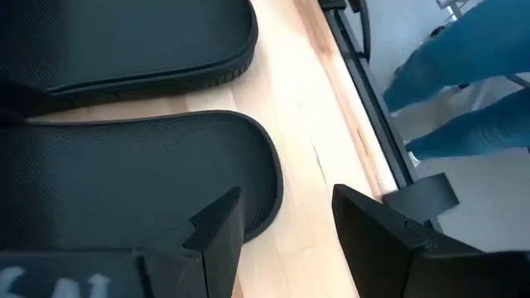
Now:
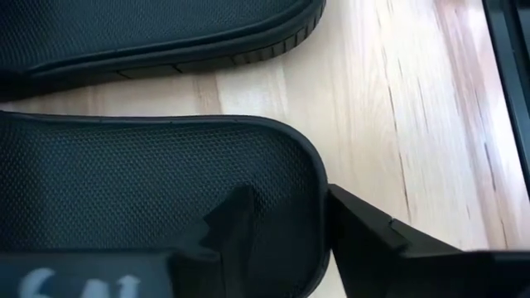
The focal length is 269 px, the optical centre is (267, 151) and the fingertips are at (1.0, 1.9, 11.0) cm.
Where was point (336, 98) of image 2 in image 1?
[267, 108]
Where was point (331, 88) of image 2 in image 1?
[263, 102]
